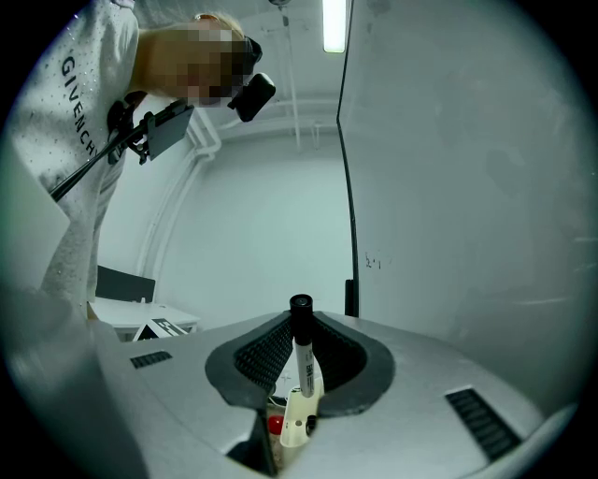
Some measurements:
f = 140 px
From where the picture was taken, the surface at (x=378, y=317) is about 15.1 centimeters away.
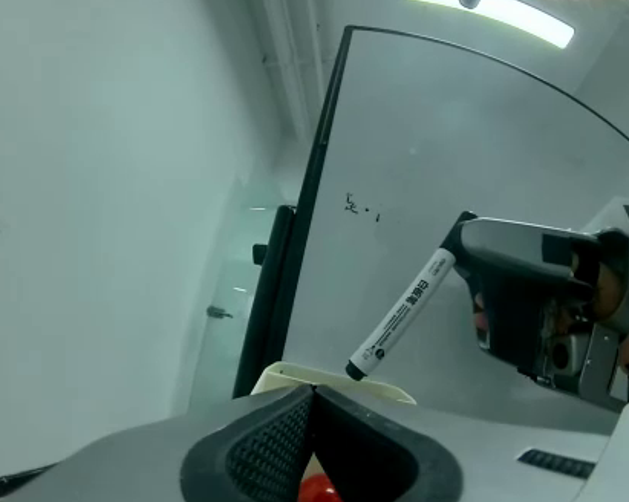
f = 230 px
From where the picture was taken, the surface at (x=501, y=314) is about 14.0 centimeters away.
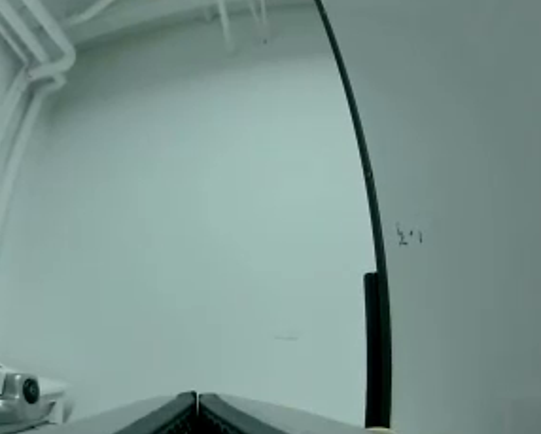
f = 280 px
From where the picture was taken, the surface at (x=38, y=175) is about 176.1 centimeters away.
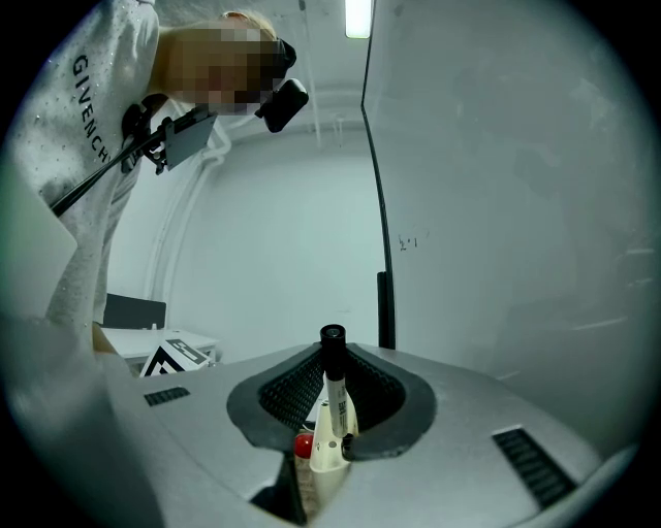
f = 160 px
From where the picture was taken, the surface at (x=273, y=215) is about 162.8 centimeters away.
